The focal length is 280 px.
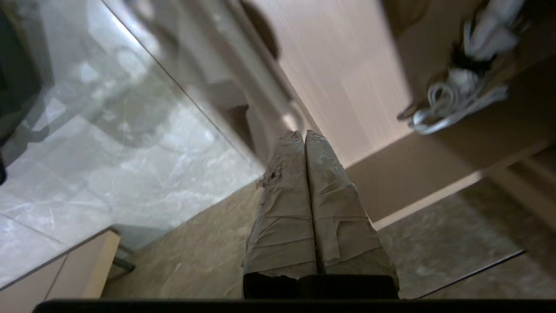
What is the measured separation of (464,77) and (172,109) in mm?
510

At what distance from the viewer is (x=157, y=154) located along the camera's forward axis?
2.176ft

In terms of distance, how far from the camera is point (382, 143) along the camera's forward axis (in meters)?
0.385

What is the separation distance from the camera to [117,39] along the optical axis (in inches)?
18.99

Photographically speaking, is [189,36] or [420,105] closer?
[420,105]

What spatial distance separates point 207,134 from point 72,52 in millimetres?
281

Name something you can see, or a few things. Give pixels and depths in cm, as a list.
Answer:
- hair dryer [467,82]: 34.6 cm

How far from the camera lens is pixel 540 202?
296mm

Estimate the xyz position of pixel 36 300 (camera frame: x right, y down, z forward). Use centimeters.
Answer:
(-62.8, 37.3, 71.4)

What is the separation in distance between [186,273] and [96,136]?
37.7 cm

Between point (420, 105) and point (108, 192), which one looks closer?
point (420, 105)

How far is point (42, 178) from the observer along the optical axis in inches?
25.93

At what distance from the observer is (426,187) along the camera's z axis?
31.6 centimetres

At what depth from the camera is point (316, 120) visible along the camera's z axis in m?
0.354

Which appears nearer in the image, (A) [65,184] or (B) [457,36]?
(B) [457,36]

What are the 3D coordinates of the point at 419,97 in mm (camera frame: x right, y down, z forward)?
(179, -75, 356)

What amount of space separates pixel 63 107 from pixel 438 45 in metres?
0.673

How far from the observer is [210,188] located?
738 millimetres
